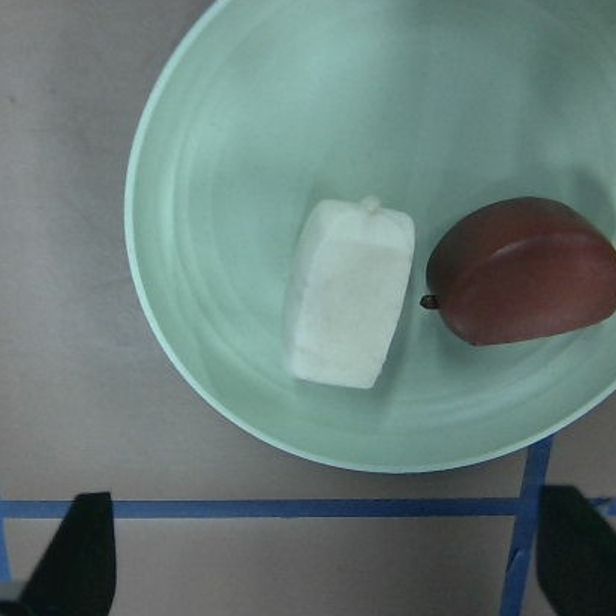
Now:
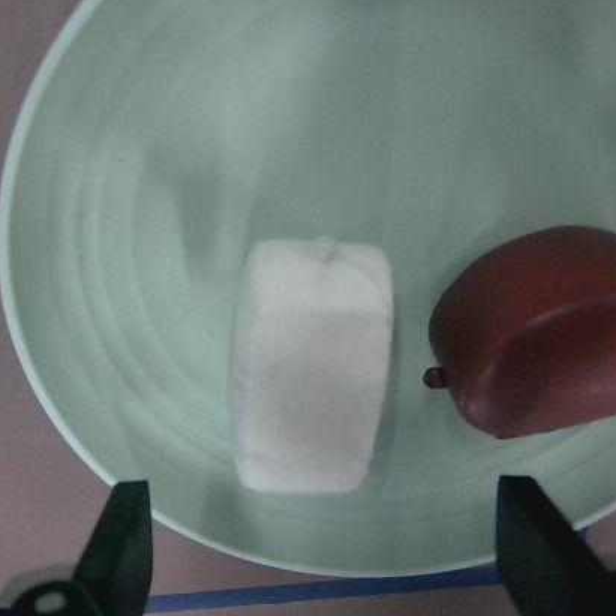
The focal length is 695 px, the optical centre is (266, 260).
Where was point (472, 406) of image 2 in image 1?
[457, 321]
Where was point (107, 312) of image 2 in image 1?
[189, 239]
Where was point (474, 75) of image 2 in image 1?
[468, 83]
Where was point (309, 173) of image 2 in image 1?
[347, 145]
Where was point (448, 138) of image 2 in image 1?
[448, 127]
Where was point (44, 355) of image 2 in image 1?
[146, 261]
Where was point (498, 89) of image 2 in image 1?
[485, 94]
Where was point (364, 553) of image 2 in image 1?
[367, 454]
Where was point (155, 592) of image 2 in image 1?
[190, 497]
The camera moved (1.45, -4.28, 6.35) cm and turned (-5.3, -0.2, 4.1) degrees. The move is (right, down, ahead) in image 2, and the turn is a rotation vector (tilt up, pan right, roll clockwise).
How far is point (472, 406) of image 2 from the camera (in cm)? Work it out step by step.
In image 1: (457, 321)
Lens distortion: small
With the camera's turn undone = (457, 321) rotated by (5.3, 0.2, -4.1) degrees = (461, 243)
Disparity in y = 243 - 406 = -163 px
Pixels from centre = 243 - 260 = -17 px
Depth = (focal length · move down - pixels from centre · move ahead) / disparity = (695 · (-4.28) - (-17) · 6.35) / (-163) = (-2974.6 - (-107.95)) / (-163) = -2866.65 / (-163) = 17.6 cm
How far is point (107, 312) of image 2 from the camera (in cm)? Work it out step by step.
In image 1: (189, 239)
Lens distortion: small
With the camera's turn undone = (189, 239) rotated by (5.3, 0.2, -4.1) degrees = (187, 180)
Disparity in y = 180 - 312 = -132 px
Pixels from centre = 180 - 260 = -80 px
Depth = (focal length · move down - pixels from centre · move ahead) / disparity = (695 · (-4.28) - (-80) · 6.35) / (-132) = (-2974.6 - (-508)) / (-132) = -2466.6 / (-132) = 18.7 cm
